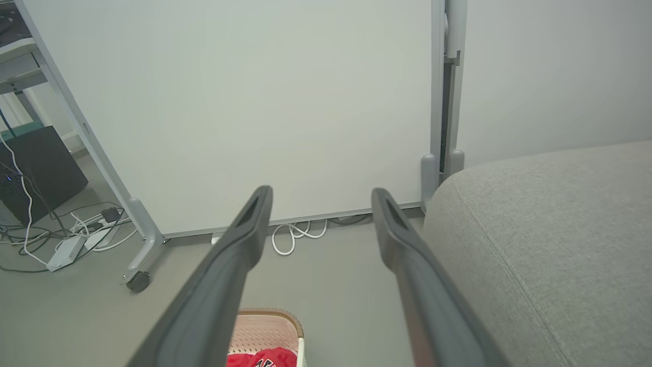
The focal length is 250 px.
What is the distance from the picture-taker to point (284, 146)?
70.6 centimetres

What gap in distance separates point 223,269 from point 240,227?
0.017m

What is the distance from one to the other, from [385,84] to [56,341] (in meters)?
1.161

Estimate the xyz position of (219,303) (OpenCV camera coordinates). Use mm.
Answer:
(-26, 31, 62)

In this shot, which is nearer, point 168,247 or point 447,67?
point 447,67

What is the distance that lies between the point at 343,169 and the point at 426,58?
1.149 feet

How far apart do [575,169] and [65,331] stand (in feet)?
4.117

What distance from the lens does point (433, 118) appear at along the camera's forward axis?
652 mm

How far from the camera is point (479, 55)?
570 mm

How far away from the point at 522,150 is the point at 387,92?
1.395ft

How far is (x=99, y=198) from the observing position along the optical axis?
1.476m

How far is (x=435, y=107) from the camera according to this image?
0.637 metres

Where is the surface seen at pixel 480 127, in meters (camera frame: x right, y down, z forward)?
(0.419, -0.148, 0.655)

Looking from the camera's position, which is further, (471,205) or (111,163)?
(111,163)

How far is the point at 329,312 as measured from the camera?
1.987 ft

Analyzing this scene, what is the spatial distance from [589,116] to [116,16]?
1212mm

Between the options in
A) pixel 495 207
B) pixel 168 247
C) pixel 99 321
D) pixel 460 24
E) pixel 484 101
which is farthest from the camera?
pixel 168 247

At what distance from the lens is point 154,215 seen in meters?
0.853

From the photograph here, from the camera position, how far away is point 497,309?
0.797 ft

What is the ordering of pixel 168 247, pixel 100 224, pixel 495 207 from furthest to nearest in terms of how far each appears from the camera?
pixel 100 224
pixel 168 247
pixel 495 207

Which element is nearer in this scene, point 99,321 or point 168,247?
point 99,321

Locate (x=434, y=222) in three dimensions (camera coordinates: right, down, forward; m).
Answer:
(0.187, 0.068, 0.418)

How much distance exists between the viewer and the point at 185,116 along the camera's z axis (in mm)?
673
